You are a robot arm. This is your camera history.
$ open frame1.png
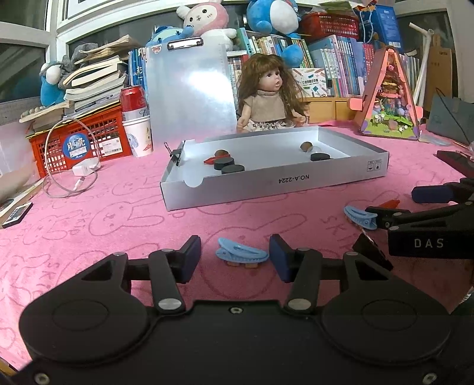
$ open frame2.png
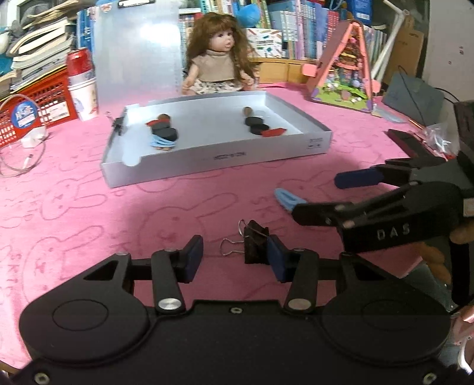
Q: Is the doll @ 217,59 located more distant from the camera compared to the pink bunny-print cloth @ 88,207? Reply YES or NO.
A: YES.
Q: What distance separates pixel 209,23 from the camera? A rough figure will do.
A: 41 centimetres.
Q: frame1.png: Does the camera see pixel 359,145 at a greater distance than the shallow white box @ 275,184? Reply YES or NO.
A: YES.
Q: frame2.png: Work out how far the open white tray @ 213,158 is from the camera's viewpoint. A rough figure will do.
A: 25 centimetres.
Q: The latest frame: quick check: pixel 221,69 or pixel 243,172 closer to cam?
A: Pixel 243,172.
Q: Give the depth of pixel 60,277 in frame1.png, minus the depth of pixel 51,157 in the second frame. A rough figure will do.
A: -15 centimetres.
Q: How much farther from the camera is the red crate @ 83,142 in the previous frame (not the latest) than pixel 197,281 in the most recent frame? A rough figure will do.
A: 38 centimetres.
